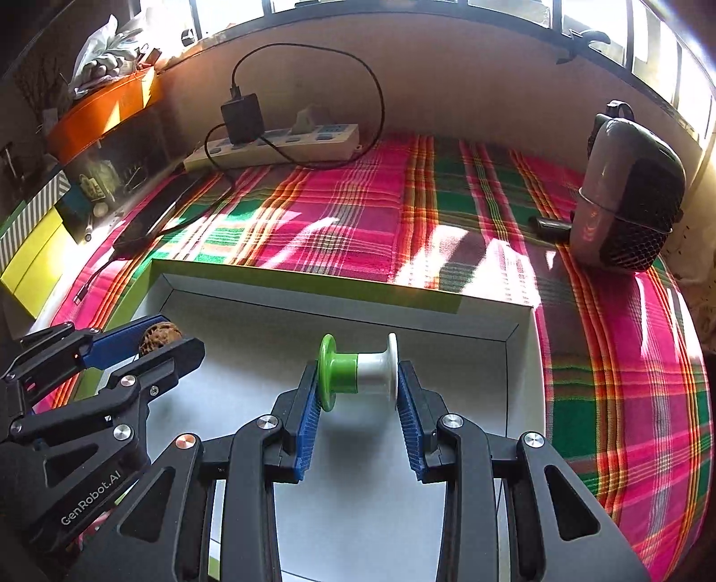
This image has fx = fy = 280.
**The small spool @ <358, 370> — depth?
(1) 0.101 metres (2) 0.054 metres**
1

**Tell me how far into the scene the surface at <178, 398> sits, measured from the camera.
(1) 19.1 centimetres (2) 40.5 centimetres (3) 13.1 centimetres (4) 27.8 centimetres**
3

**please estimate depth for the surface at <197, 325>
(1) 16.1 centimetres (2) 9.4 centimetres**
1

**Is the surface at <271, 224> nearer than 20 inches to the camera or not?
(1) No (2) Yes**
2

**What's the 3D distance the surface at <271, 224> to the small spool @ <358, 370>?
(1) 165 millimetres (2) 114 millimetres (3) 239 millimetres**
1

